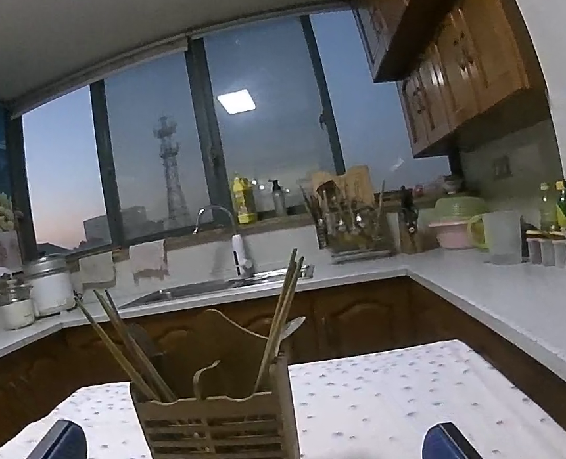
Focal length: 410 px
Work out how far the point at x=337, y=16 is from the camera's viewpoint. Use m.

approx. 2.132 m

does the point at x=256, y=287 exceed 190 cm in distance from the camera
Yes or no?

no

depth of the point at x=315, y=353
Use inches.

approx. 55.8 in

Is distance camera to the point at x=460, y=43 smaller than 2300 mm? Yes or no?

yes

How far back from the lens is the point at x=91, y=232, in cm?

approx. 224.6 cm

